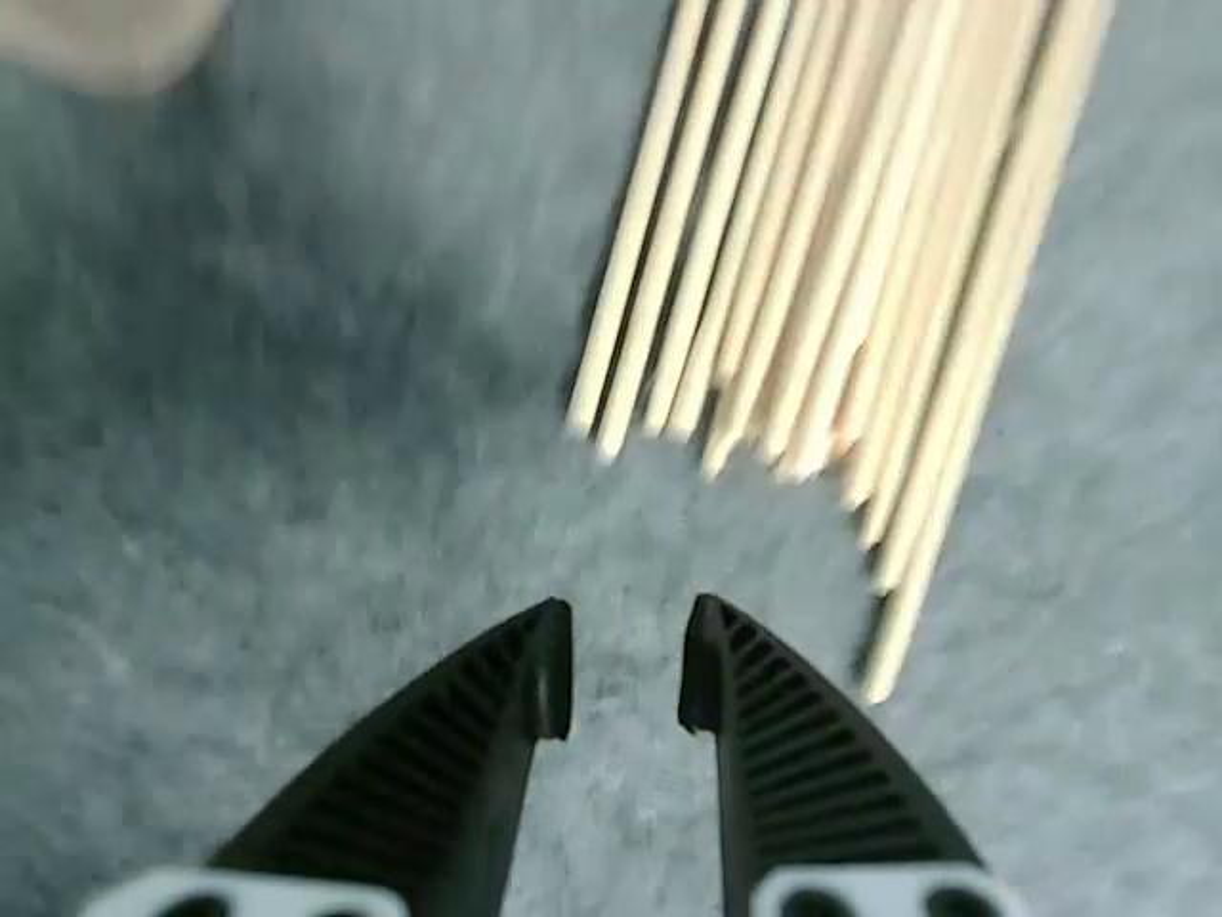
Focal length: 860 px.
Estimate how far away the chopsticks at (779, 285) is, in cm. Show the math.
True size ≈ 8.9 cm
Opposite edges: (615, 233), (1003, 356)
Apparent size = sqrt((1003 - 615)^2 + (356 - 233)^2) = 407 px
Distance = focal length * true size / apparent size = 860 * 8.9 / 407 = 18.8 cm
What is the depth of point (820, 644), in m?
0.185
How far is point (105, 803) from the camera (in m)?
0.166
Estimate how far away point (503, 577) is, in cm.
17.7
